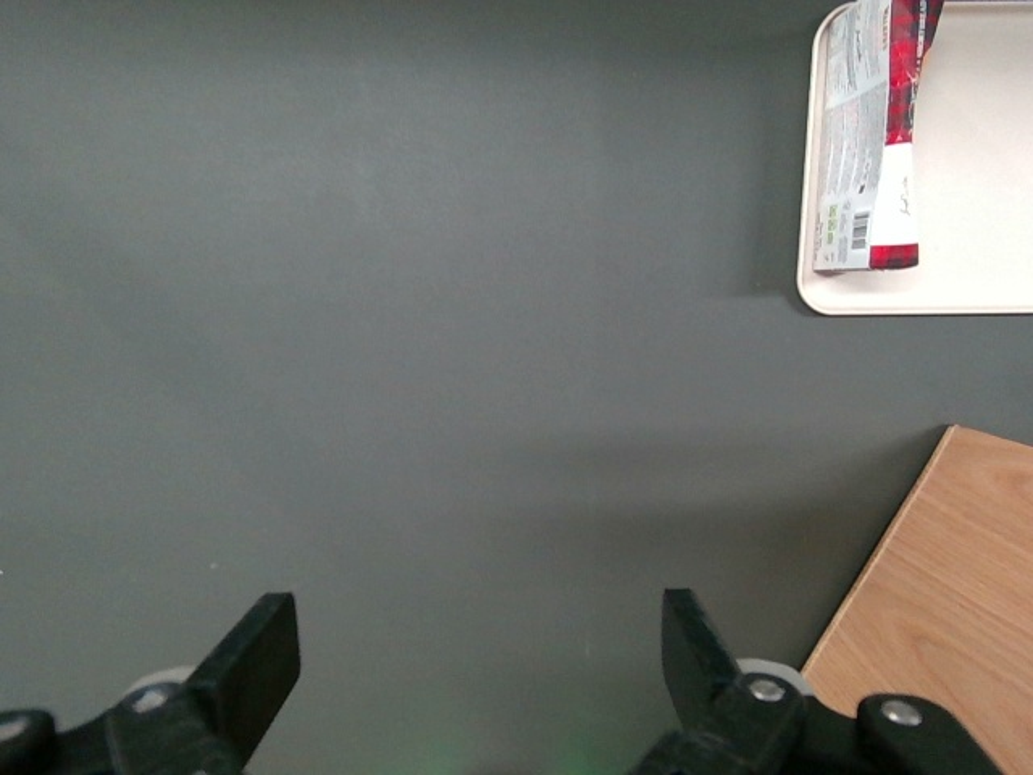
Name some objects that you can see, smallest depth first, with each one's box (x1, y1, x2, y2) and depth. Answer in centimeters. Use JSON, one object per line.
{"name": "red white package", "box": [813, 0, 943, 271], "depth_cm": 47.6}
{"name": "wooden board", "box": [804, 426, 1033, 775], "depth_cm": 52.3}
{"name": "white tray", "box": [797, 2, 1033, 315], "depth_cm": 56.1}

